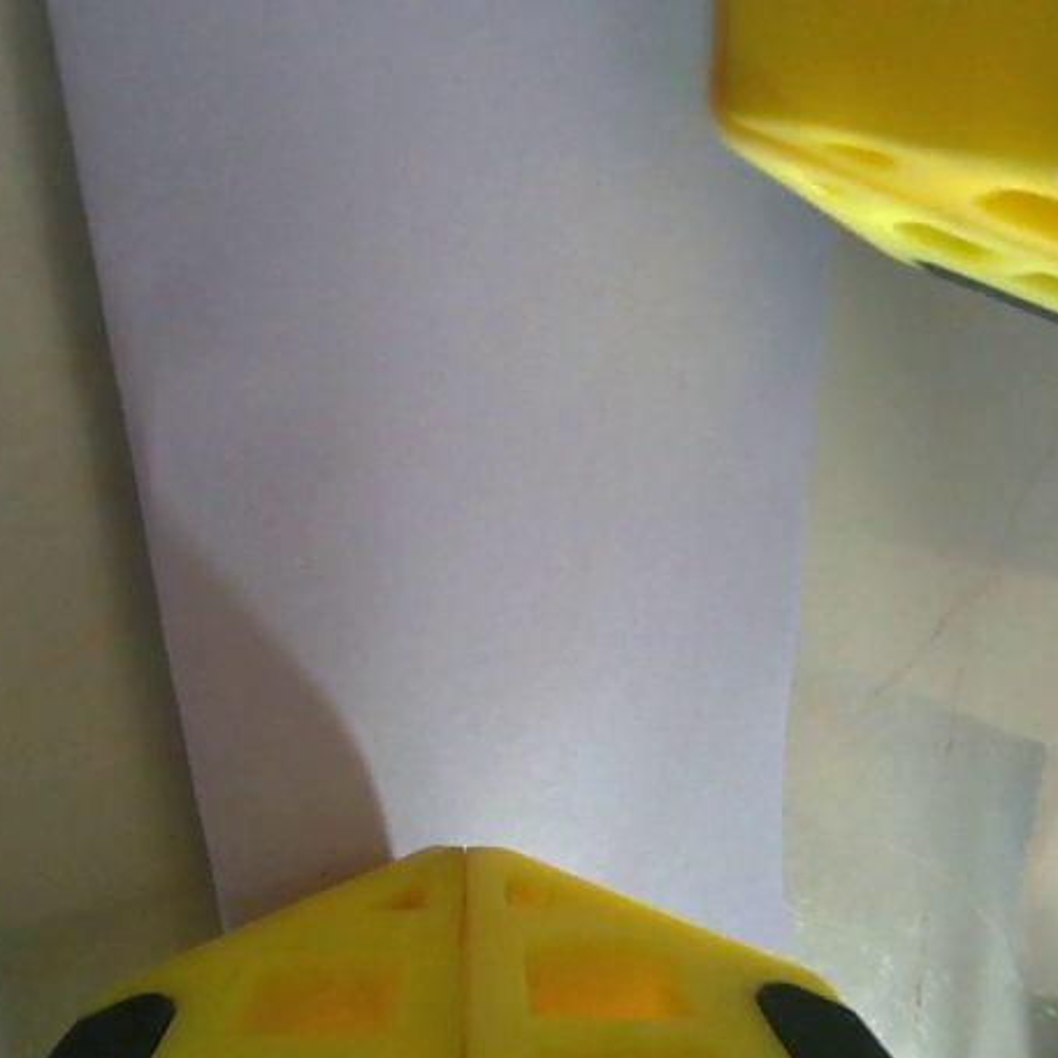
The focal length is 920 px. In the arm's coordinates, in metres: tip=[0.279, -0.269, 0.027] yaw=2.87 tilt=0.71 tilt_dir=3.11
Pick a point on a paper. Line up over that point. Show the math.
Paper: at (465, 323)
Where the gripper would land: (403, 849)
Error right in the picture: about 0.008 m
Error up in the picture: about 0.056 m
Picture right, in the arm's axes = (cos(yaw), sin(yaw)) = (cos(2.87), sin(2.87)) = (-0.963, 0.268)
Picture up, in the arm's axes = (-sin(yaw), cos(yaw)) = (-0.268, -0.963)
Move = error right * picture right + error up * picture up = 0.008 * (-0.963, 0.268) + 0.056 * (-0.268, -0.963) = (-0.023, -0.052) m
Target = tip + move = (0.279, -0.269) + (-0.023, -0.052) = (0.256, -0.321) m
Length of the move = sqrt((-0.023)^2 + (-0.052)^2) = 0.057 m
Already lined up (within 0.02 m)? 0.057 >= 0.02, so no
